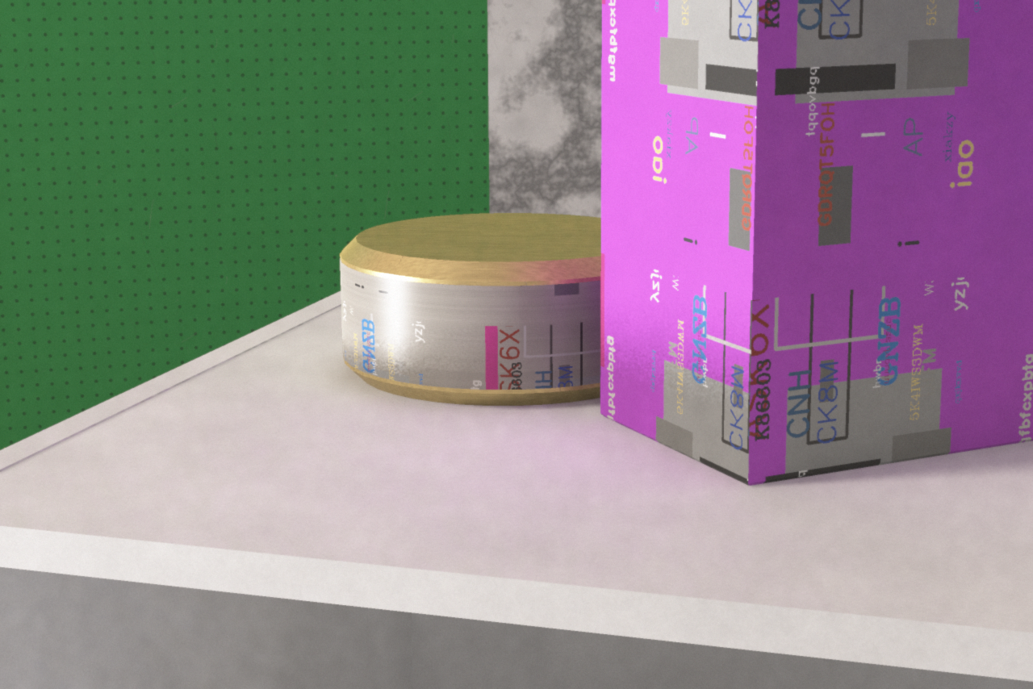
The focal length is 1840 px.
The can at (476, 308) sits 43.2 cm from the camera.
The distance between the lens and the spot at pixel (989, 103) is 38.3 cm.
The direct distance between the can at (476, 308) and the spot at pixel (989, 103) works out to 12.5 cm.
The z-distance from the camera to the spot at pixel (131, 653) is 44.9 cm.
